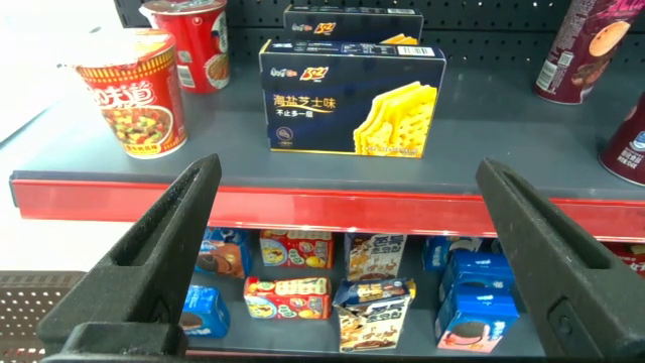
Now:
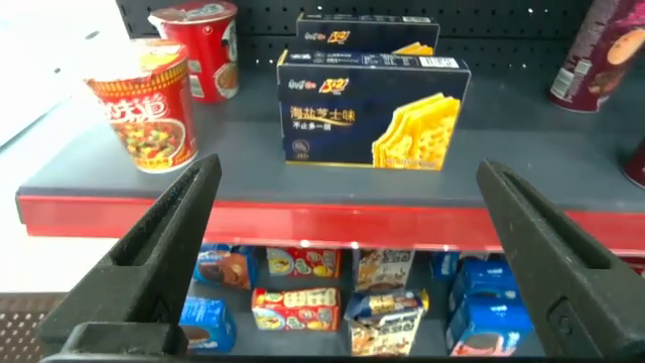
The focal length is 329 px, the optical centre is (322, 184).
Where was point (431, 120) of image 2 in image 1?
[410, 108]
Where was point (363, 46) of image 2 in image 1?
[348, 37]
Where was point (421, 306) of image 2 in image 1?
[408, 294]
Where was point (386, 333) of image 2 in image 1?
[374, 320]
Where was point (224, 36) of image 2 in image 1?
[213, 27]
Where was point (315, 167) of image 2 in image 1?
[300, 155]
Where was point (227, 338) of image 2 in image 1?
[220, 325]
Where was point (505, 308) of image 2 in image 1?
[491, 297]
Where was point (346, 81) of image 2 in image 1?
[325, 69]
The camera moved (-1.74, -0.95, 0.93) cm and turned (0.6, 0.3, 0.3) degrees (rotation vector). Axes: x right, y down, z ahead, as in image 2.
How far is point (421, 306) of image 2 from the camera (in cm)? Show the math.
Same point in image 1: (408, 294)
Lens distortion: small
Without the rotation = (408, 294) rotated by (-0.6, -0.3, -0.3) degrees = (407, 297)
Disparity in x = 407 - 421 = -14 px
Pixels from centre = 407 - 322 = 85 px
Depth = (focal length * move right - pixels from centre * move ahead) / disparity = (329 * (-1.74) - 85 * 0.93) / (-14) = (-572.46 - 79.05) / (-14) = -651.51 / (-14) = 46.5 cm
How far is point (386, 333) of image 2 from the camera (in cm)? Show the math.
Same point in image 1: (374, 320)
Lens distortion: small
Without the rotation = (374, 320) rotated by (-0.6, -0.3, -0.3) degrees = (373, 324)
Disparity in x = 373 - 386 = -13 px
Pixels from centre = 373 - 322 = 51 px
Depth = (focal length * move right - pixels from centre * move ahead) / disparity = (329 * (-1.74) - 51 * 0.93) / (-13) = (-572.46 - 47.43) / (-13) = -619.89 / (-13) = 47.7 cm
